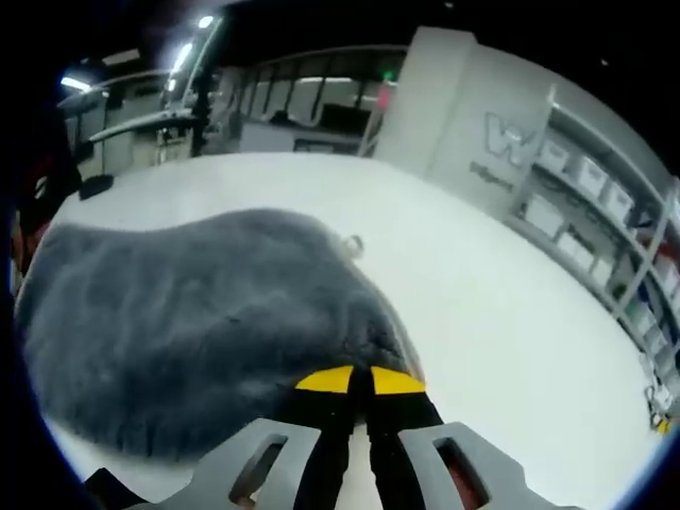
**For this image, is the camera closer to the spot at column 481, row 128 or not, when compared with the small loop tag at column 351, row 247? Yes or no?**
No

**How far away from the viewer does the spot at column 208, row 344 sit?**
Roughly 96 millimeters

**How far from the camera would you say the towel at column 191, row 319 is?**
Roughly 103 millimeters

